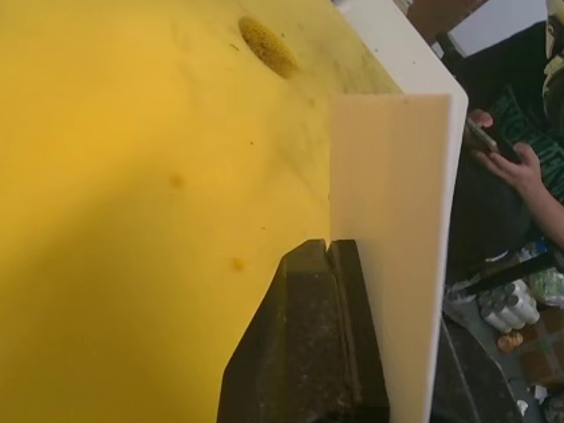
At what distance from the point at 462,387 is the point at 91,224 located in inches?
4.63

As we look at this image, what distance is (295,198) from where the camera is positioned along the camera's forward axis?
23.1 cm

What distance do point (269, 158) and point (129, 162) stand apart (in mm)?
74

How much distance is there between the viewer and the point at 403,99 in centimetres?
6.2

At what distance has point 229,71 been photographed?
0.243 metres

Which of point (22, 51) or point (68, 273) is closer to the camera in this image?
point (68, 273)

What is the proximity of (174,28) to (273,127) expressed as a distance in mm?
61

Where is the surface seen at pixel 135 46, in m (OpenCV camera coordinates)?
(-0.056, -0.063, 0.205)

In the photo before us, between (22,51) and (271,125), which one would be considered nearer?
(22,51)

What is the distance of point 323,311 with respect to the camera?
0.225 ft

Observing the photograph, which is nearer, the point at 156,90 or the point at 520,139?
the point at 156,90

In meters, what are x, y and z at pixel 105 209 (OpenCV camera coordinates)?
(-0.051, 0.000, 0.157)

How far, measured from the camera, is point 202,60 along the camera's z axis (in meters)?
0.232

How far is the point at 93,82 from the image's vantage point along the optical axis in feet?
0.588

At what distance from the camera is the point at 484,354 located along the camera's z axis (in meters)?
0.068

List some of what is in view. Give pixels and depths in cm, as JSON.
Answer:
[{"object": "person", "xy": [539, 174], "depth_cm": 95.8}]

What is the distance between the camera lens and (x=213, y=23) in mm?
256

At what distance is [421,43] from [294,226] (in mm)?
458
